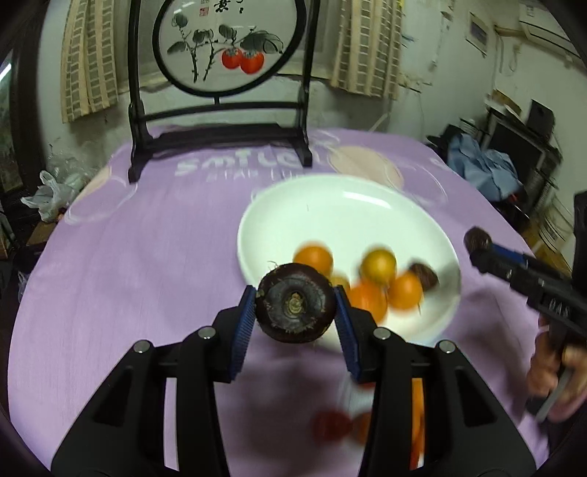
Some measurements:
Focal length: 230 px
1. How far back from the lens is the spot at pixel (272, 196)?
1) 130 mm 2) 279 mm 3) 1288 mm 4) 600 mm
2)
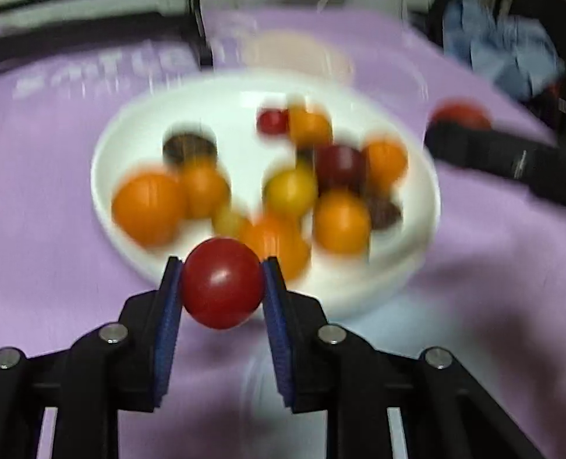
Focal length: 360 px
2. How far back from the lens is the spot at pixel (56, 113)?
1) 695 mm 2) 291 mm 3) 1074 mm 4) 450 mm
2)
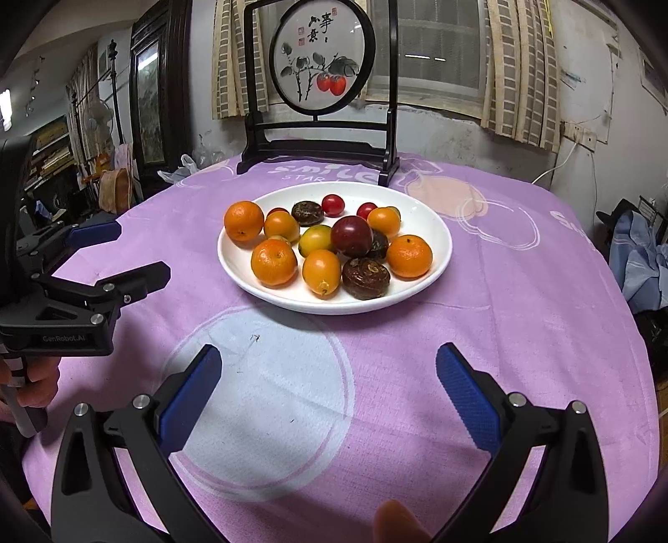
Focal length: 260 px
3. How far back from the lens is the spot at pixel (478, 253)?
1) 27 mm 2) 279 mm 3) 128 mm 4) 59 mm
2)
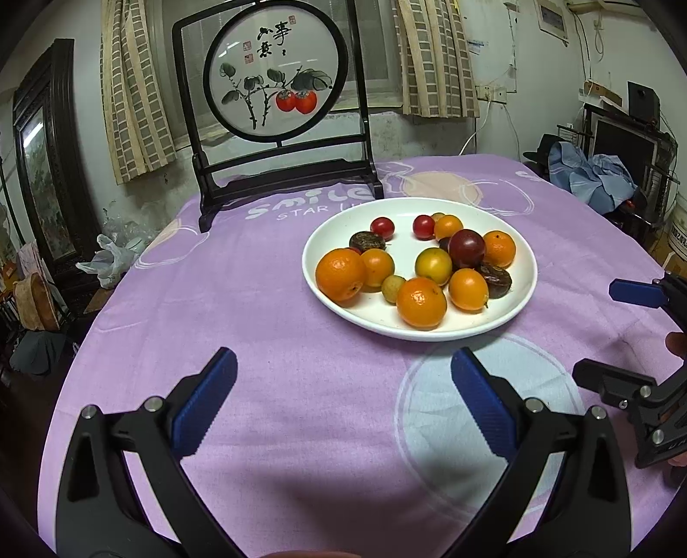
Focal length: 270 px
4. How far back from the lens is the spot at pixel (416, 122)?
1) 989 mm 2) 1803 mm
1)
